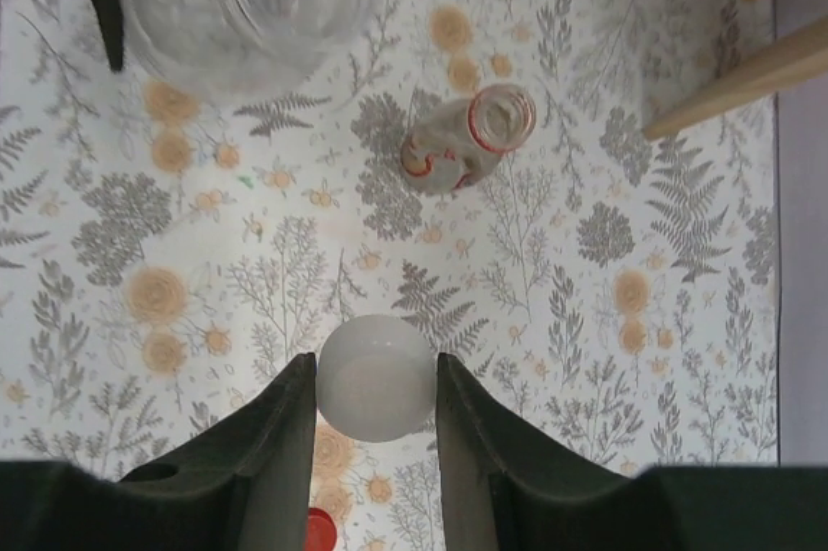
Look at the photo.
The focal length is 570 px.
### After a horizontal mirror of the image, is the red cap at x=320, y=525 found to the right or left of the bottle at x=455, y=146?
Right

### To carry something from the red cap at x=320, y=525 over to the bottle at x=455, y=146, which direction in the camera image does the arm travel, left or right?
Right

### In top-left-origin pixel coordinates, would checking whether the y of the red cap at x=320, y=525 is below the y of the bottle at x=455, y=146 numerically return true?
No

